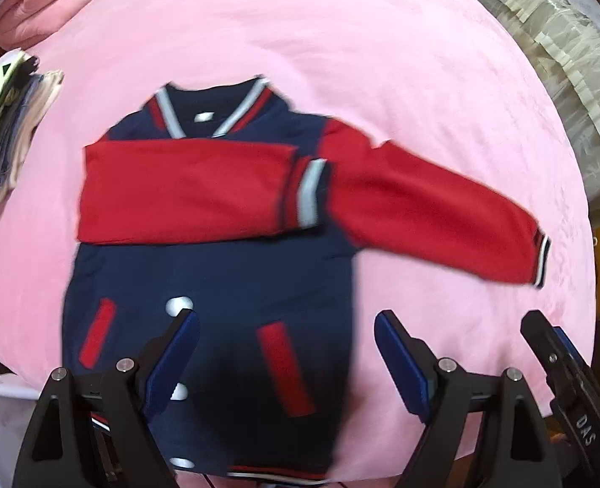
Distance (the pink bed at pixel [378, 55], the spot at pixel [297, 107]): 8.0 inches
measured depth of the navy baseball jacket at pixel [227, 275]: 9.2 inches
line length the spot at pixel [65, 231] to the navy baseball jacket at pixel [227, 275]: 11.3 inches
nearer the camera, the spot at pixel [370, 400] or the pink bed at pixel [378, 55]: The spot at pixel [370, 400]
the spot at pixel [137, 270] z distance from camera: 9.0 inches
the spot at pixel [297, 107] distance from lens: 12.3 inches
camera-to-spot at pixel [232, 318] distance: 8.6 inches
